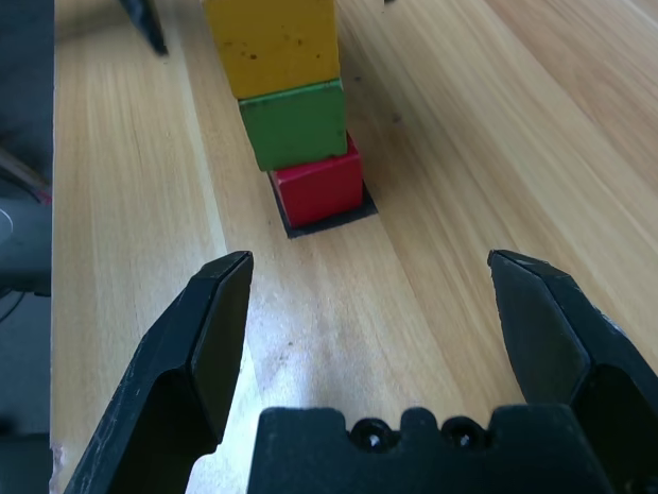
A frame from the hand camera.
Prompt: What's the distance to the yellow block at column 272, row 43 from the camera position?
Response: Around 136 millimetres.

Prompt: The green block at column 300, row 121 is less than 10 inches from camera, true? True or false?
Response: True.

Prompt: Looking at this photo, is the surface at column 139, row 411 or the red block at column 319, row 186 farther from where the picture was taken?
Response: The red block at column 319, row 186 lies farther out.

